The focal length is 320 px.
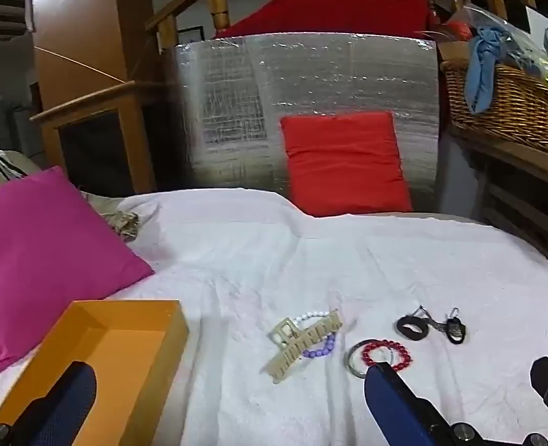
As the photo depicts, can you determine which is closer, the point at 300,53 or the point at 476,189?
the point at 300,53

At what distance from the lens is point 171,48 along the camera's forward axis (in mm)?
1003

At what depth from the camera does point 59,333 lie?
1.205 feet

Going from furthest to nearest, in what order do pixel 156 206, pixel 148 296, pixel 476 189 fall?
pixel 476 189 → pixel 156 206 → pixel 148 296

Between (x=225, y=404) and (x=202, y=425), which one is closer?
(x=202, y=425)

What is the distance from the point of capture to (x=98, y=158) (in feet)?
3.168

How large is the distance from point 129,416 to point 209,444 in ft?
0.285

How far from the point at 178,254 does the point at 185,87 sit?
0.684m

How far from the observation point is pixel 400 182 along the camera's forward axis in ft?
3.249

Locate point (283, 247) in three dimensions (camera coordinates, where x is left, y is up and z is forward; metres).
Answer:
(-0.020, -0.053, 0.684)

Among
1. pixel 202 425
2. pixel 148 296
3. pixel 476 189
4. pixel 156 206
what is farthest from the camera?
pixel 476 189

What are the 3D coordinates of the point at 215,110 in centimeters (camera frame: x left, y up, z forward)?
(20.2, 42.0, 110.1)

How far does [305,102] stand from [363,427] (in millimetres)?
1029

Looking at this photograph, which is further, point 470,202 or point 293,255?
point 470,202

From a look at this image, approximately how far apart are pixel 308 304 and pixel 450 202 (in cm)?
102.0

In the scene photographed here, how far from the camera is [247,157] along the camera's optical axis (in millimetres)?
1168

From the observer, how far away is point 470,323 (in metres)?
0.399

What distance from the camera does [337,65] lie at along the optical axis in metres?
1.015

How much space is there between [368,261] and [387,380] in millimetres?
549

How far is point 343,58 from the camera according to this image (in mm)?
1004

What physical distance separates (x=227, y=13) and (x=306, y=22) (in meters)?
0.313

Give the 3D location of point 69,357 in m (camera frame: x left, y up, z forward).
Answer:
(0.307, -0.196, 0.371)

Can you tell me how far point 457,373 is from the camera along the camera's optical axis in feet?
1.035
